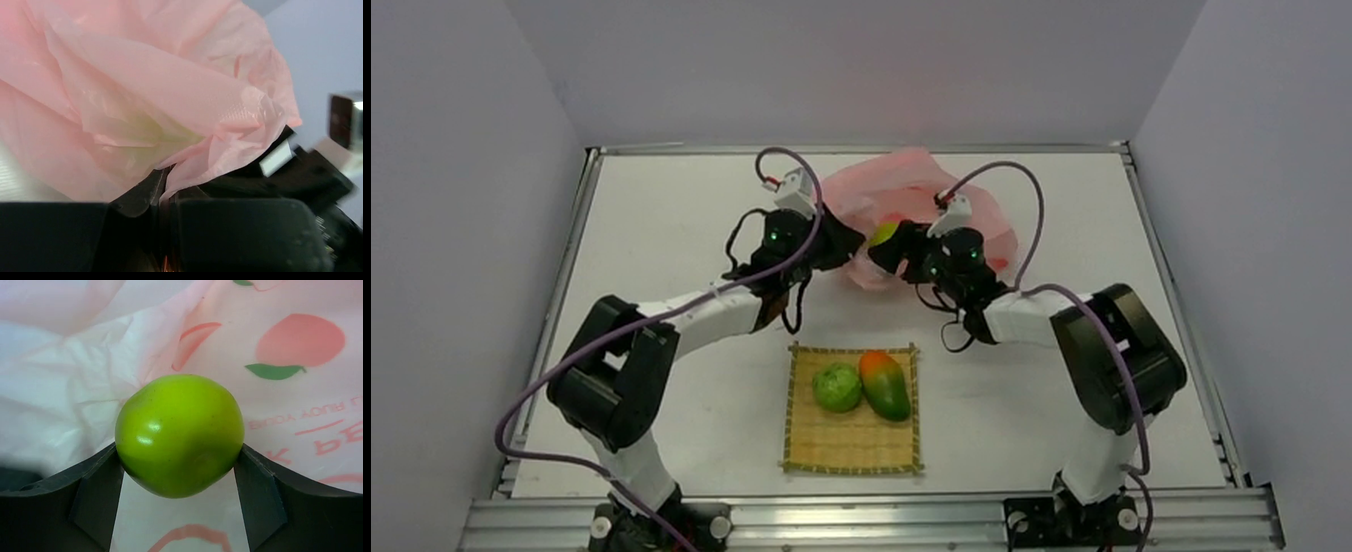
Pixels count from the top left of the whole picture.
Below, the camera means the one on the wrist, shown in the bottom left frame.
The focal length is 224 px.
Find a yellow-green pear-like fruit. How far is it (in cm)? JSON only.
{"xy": [179, 433], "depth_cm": 10.9}
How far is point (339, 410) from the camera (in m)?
0.17
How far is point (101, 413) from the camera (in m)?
0.23
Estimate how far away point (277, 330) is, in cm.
21.9
